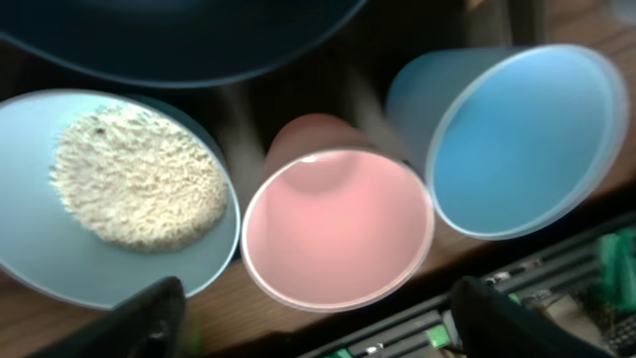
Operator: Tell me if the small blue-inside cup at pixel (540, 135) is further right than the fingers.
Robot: Yep.
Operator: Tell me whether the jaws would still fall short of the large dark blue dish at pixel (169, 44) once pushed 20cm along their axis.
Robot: Nope.
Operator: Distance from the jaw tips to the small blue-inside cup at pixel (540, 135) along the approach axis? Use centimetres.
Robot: 7.3cm.
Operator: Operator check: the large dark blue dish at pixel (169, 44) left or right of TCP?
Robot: Left.
